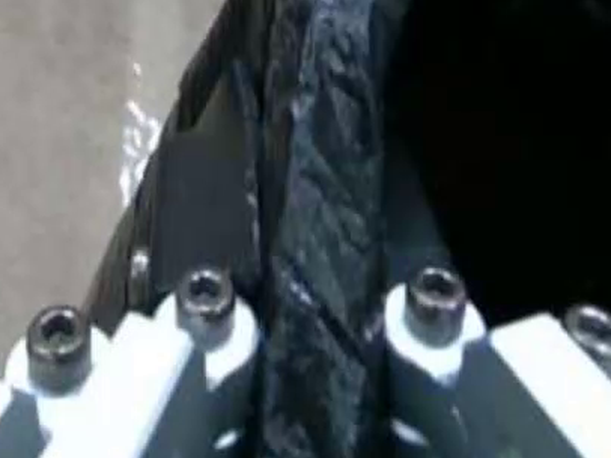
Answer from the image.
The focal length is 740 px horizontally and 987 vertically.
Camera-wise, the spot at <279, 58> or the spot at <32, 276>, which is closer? the spot at <279, 58>
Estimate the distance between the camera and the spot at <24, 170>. 51.6 centimeters
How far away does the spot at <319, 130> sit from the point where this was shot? 10.2 centimeters
